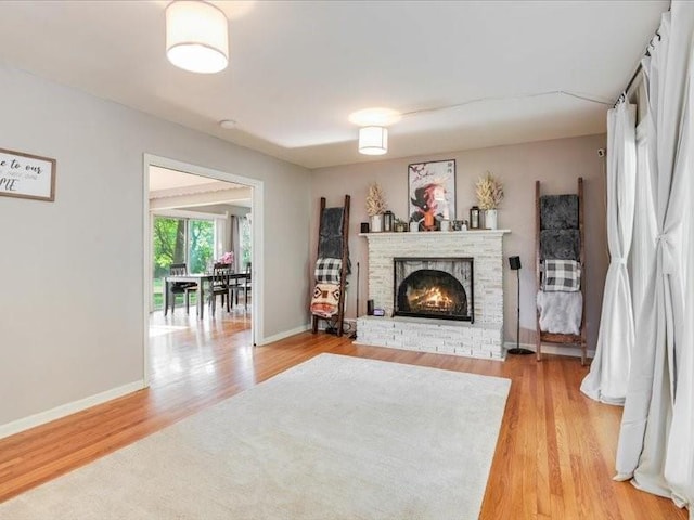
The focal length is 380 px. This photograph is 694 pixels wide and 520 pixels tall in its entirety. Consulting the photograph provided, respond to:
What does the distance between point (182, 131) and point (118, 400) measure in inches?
102

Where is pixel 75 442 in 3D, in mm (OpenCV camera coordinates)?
(-1767, 1188, 2488)

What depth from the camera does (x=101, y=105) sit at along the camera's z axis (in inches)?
125

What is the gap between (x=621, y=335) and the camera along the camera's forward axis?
311 centimetres

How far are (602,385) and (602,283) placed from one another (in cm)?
162

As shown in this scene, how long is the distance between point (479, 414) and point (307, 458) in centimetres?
136

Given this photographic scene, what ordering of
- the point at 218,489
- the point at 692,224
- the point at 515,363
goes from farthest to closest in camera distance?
the point at 515,363
the point at 218,489
the point at 692,224

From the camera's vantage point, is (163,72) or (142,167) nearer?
(163,72)

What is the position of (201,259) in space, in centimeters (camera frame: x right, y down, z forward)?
(-362, -1, 951)

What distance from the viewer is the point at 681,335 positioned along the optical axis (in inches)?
75.2

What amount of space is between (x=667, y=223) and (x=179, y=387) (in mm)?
3767

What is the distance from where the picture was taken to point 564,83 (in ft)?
9.73

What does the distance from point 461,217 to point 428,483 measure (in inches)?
143

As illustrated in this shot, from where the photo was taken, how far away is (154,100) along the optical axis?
10.6ft

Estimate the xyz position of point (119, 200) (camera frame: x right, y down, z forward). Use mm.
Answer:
(-1972, -513, 3320)

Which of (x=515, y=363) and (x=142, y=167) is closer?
(x=142, y=167)

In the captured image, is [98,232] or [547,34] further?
[98,232]

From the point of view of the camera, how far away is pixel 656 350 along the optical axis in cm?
202

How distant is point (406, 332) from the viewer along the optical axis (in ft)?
15.9

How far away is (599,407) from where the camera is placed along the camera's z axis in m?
2.96

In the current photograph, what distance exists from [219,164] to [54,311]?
2213 mm

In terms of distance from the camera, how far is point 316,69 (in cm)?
271

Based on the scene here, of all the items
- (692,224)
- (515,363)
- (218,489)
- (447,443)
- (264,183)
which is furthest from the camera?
(264,183)
